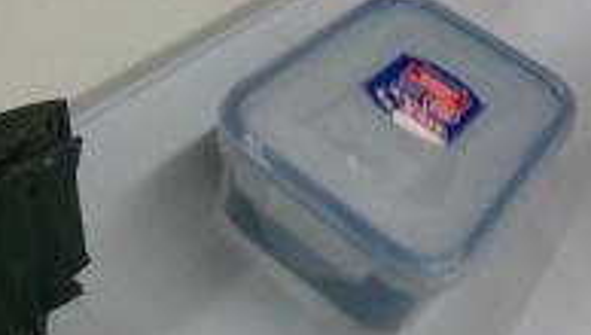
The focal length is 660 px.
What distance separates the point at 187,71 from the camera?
286 millimetres

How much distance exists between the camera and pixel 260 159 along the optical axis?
196 millimetres

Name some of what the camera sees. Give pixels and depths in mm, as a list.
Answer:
- container [397,144]: 208 mm

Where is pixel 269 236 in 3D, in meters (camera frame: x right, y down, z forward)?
(-0.008, 0.022, 0.221)

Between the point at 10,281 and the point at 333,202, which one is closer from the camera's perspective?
the point at 10,281

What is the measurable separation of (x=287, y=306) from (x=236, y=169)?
51 mm

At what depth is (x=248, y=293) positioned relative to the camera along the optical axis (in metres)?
0.223

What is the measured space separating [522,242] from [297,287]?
9.6cm

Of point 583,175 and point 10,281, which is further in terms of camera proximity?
point 583,175

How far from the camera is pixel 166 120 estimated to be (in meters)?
0.265

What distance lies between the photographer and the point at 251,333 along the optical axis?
0.215 meters

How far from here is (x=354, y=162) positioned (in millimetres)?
201

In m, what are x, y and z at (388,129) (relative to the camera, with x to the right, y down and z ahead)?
(0.030, -0.012, 0.212)

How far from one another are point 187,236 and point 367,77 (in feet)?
0.271

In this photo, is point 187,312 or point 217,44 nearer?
point 187,312

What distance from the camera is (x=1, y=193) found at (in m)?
0.075

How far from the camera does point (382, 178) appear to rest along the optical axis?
199mm

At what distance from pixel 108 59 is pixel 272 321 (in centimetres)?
12.1
